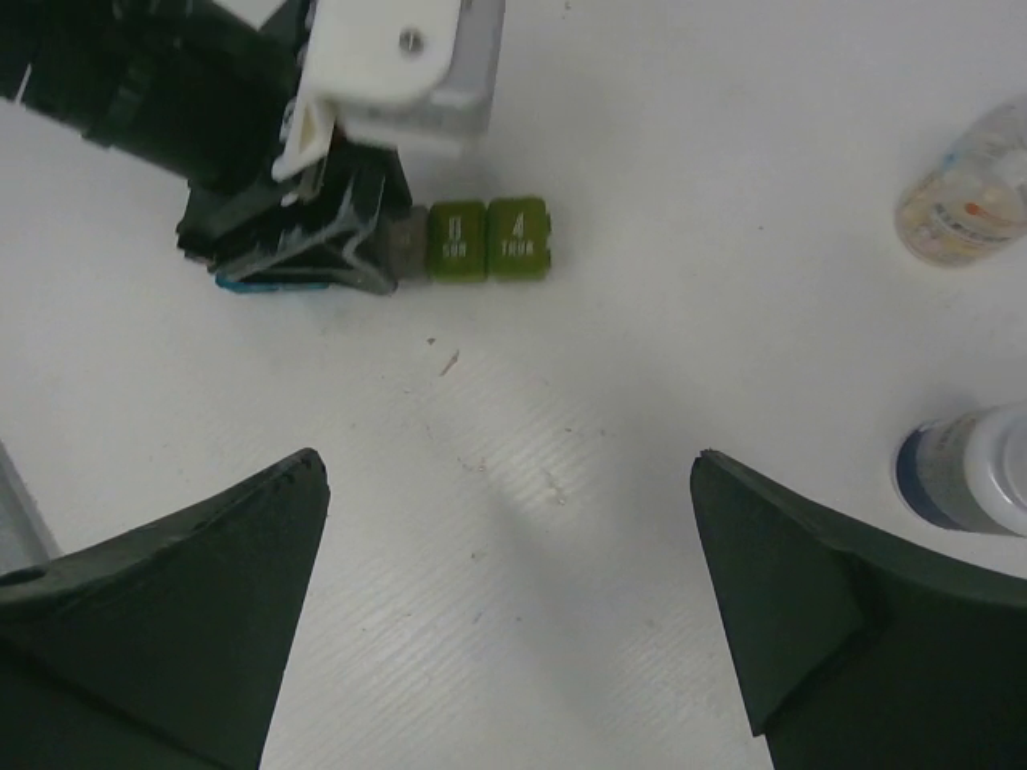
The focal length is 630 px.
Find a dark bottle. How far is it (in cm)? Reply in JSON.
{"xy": [963, 469], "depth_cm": 23.1}
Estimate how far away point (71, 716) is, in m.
0.066
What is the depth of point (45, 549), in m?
0.339
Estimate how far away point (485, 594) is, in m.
0.305
